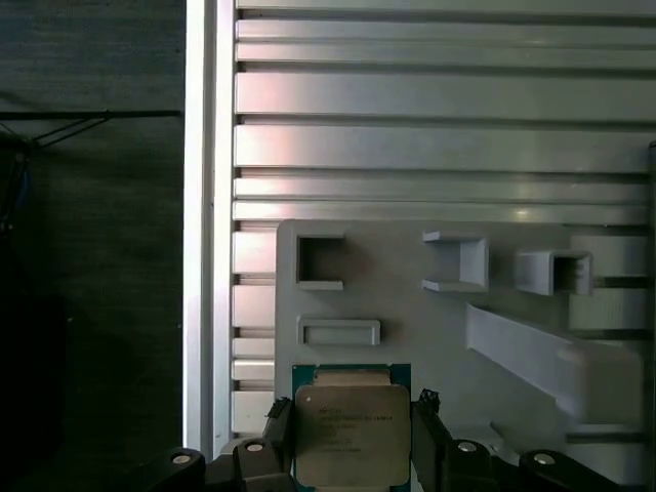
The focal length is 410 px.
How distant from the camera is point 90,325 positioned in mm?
1118

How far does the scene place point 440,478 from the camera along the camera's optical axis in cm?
11.3

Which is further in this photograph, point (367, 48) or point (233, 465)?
point (367, 48)

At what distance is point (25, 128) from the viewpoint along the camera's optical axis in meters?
1.042

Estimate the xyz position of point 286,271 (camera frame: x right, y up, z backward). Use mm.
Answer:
(-29, -14, -296)

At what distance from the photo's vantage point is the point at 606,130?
30.4 cm

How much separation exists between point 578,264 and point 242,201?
9.32 inches

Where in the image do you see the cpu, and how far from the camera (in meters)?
(352, 436), 0.151 meters

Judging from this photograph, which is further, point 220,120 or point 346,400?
point 220,120

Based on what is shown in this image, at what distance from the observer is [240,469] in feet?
0.330

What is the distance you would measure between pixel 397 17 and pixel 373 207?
14.3cm

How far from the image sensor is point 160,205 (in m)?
1.119

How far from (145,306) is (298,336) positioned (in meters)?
0.966

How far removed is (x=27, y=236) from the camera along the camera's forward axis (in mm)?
1125

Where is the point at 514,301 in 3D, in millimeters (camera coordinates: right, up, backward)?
(138, -37, -299)

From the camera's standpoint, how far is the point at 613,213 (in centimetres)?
30.5

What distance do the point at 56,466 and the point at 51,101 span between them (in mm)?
1023

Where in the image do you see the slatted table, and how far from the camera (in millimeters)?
(410, 133), 302 millimeters

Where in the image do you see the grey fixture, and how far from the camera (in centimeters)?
[410,319], 29.8 centimeters

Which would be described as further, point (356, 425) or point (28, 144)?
point (28, 144)
